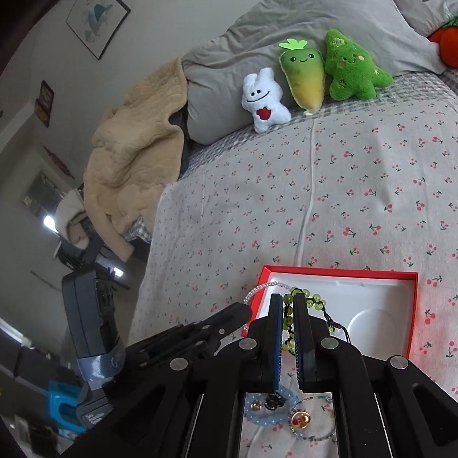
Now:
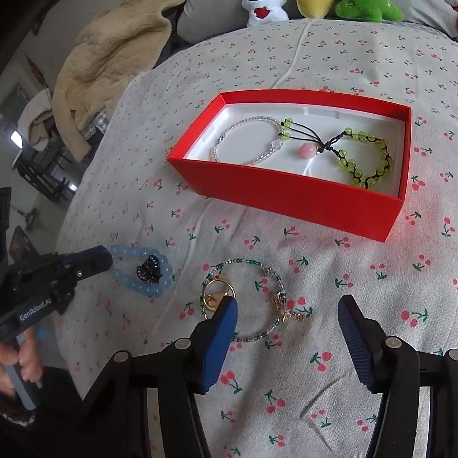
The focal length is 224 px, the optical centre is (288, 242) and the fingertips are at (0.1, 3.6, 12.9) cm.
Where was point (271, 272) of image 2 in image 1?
[331, 400]
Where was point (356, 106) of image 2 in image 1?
[375, 276]
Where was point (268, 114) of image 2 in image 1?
[309, 285]
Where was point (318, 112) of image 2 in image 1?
[348, 283]
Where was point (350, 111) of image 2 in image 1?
[372, 281]
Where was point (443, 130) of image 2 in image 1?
[451, 251]
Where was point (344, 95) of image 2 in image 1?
[365, 271]
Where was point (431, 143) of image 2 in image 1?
[441, 270]
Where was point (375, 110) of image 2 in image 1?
[390, 277]
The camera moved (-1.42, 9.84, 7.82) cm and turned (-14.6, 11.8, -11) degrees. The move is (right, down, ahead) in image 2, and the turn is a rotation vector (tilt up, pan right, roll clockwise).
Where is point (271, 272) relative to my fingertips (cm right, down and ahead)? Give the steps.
In image 1: (331, 400)
Lens distortion: too large to triangulate
Estimated depth ≈ 16.0 cm
Right of the camera = (x - centre x) · depth / focal length = (271 - 288) · 16.0 / 224 = -1.2 cm
Down from the camera = (y - centre y) · depth / focal length = (272 - 242) · 16.0 / 224 = 2.1 cm
Offset = (right, down, depth) - fingertips = (-1.2, 2.1, 16.0) - (0.1, 3.6, 12.9) = (-1.3, -1.5, 3.1) cm
If I closed now, would that point be between the fingertips? no
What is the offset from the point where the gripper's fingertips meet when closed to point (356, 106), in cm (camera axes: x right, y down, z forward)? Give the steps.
In image 1: (375, 276)
Lens distortion: too large to triangulate
Estimated depth ≈ 14.8 cm
Right of the camera ≈ 5.4 cm
Down from the camera ≈ -10.8 cm
Offset = (right, down, depth) - fingertips = (5.4, -10.8, 14.8) - (0.1, 3.6, 12.9) = (5.3, -14.4, 1.9) cm
If I closed now, would that point be between the fingertips? no
